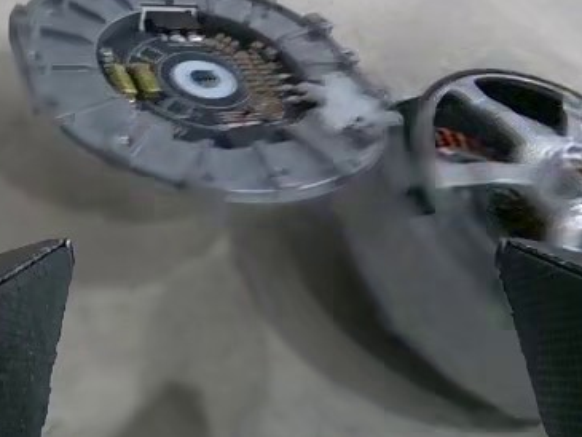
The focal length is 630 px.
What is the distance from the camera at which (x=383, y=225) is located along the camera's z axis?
0.475 feet

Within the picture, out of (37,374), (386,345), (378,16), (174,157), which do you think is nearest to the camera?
(37,374)

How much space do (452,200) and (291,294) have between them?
0.131 feet

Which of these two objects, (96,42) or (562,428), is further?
(96,42)

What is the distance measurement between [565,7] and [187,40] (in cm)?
31.1

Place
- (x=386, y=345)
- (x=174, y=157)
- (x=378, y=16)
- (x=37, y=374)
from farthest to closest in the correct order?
(x=378, y=16)
(x=386, y=345)
(x=174, y=157)
(x=37, y=374)

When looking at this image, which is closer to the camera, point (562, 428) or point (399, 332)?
point (562, 428)

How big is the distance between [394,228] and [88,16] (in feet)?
0.275

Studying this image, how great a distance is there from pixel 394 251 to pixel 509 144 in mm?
36

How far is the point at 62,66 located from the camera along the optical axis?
0.401ft

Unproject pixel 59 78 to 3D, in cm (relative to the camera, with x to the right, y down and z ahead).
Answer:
(-4.6, -2.7, 11.9)

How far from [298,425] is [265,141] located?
56mm

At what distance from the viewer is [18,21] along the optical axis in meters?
0.127

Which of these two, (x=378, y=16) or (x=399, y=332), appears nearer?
(x=399, y=332)

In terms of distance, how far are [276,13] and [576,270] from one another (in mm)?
112

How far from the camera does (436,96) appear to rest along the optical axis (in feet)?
0.491

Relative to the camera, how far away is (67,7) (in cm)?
13.7

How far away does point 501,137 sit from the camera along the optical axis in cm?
14.7

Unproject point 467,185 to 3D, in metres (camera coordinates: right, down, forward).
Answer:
(0.036, -0.007, 0.132)

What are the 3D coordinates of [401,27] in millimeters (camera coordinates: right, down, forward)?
(46, -81, 271)

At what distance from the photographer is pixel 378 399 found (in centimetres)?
13.2

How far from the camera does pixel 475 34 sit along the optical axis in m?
0.300

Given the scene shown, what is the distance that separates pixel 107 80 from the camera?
4.93 inches
